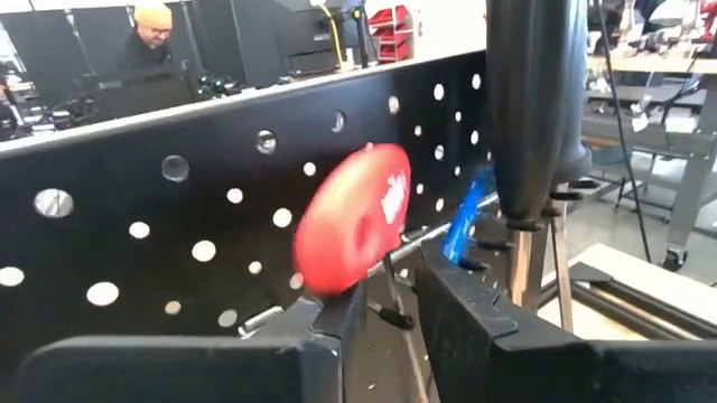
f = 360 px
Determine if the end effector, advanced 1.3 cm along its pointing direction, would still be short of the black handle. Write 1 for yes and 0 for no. 1
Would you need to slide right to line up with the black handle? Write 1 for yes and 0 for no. 1
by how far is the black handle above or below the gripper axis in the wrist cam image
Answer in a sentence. In tool coordinates, the vertical delta from the gripper's pointing axis to the black handle is 4.6 cm up.
